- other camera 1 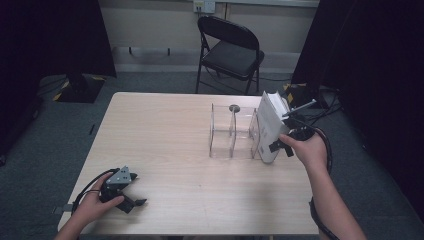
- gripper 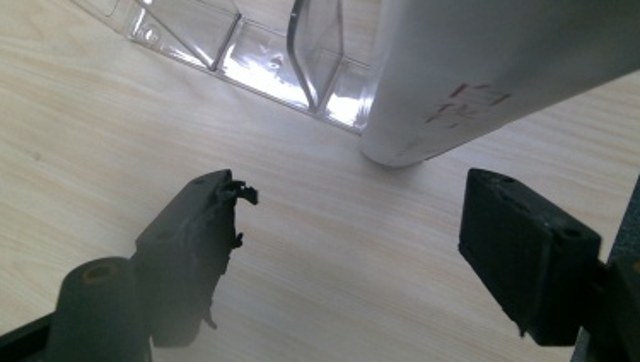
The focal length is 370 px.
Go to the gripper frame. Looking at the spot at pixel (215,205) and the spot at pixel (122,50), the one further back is the spot at pixel (122,50).
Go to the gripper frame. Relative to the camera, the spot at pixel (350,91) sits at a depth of 254 millimeters.
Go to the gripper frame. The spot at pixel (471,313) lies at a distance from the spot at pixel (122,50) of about 310 millimeters.
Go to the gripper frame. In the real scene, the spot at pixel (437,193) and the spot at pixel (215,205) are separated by 191 millimeters, point to point.
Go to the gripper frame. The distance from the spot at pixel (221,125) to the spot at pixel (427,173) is 147 millimeters.
